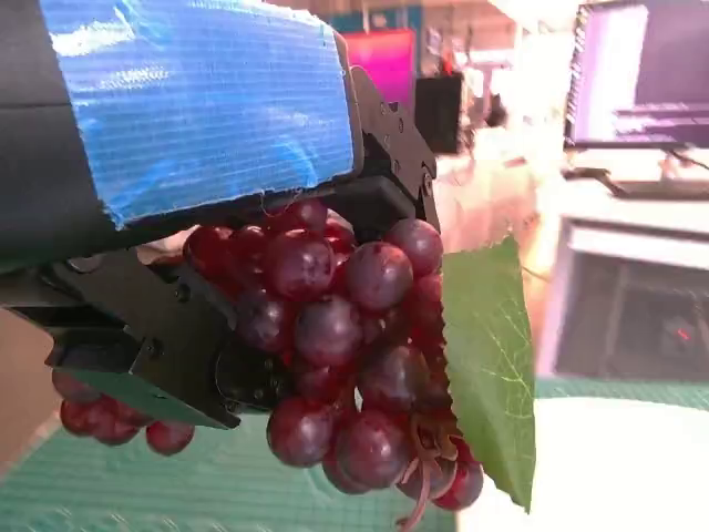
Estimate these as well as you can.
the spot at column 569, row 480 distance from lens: 28.4 centimeters
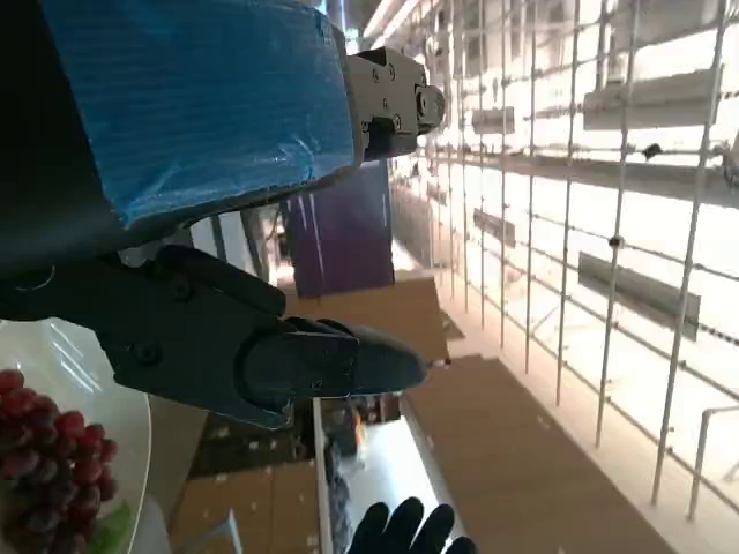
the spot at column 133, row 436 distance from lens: 44.6 centimeters
